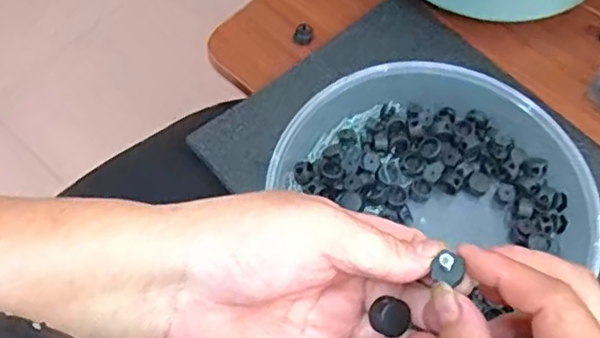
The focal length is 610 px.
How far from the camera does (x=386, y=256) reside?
246 mm

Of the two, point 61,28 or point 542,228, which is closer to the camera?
point 542,228

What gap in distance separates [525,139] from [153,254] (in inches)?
13.93

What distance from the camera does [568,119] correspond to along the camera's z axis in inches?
21.14

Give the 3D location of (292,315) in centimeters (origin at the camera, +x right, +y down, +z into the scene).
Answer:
(-0.3, 6.3, 26.4)

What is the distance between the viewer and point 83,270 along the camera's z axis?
0.227 metres

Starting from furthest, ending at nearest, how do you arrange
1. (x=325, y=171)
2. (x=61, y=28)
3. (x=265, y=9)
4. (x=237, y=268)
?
(x=61, y=28)
(x=265, y=9)
(x=325, y=171)
(x=237, y=268)

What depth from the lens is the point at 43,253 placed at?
0.737 feet

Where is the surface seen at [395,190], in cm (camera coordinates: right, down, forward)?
(7.3, 1.6, 46.6)

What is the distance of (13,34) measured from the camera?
1185mm

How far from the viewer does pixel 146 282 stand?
23.1 cm

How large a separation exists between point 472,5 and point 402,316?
399 mm

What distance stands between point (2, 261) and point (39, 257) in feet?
0.040

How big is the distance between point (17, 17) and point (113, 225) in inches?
44.93

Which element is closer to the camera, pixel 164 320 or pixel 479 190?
pixel 164 320

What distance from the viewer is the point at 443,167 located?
0.476 meters

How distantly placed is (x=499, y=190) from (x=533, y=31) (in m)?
0.201

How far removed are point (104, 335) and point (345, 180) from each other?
25.5cm

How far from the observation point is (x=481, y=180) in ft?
1.570

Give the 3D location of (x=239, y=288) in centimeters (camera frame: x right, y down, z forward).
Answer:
(-2.2, 4.4, 22.9)

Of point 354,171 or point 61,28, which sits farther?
point 61,28

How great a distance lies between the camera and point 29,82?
1138mm

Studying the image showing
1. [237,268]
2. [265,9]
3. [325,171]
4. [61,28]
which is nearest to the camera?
[237,268]
